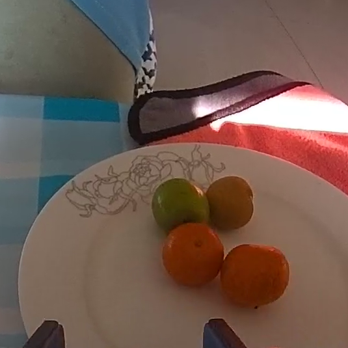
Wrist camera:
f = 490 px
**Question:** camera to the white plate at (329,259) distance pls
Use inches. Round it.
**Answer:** about 10in

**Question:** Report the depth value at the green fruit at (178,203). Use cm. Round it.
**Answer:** about 25cm

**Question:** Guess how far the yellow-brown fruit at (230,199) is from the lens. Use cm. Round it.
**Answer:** about 26cm

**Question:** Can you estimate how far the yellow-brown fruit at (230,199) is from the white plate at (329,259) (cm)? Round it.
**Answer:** about 7cm

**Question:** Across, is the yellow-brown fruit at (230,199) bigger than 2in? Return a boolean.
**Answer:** false

